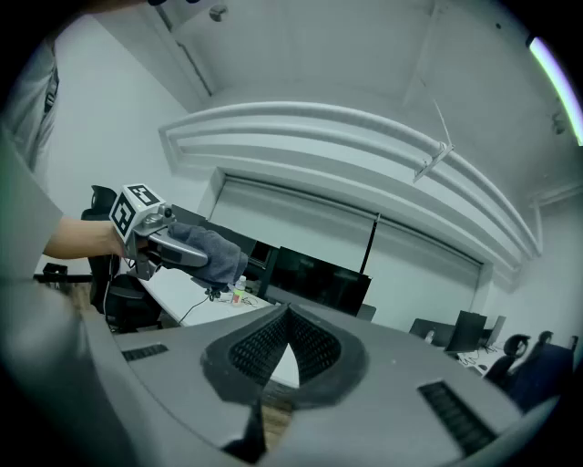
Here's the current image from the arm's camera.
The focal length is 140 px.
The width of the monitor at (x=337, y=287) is 10.0 inches.
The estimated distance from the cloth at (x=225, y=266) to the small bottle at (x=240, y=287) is 26.2 inches.
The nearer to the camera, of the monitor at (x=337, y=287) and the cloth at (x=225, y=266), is the cloth.
